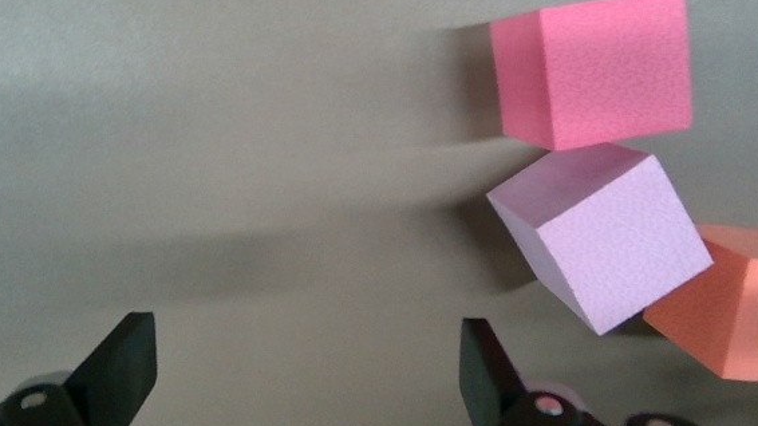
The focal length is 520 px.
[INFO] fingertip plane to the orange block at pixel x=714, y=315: 0.082 meters
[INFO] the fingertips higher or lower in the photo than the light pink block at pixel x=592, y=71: lower
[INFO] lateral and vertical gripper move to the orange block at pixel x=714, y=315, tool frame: 0.190 meters to the right and 0.026 meters down
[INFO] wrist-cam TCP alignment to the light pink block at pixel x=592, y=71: 0.113 meters to the right and 0.089 meters up
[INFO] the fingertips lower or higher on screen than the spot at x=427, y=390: higher
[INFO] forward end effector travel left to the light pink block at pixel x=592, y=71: 0.056 meters
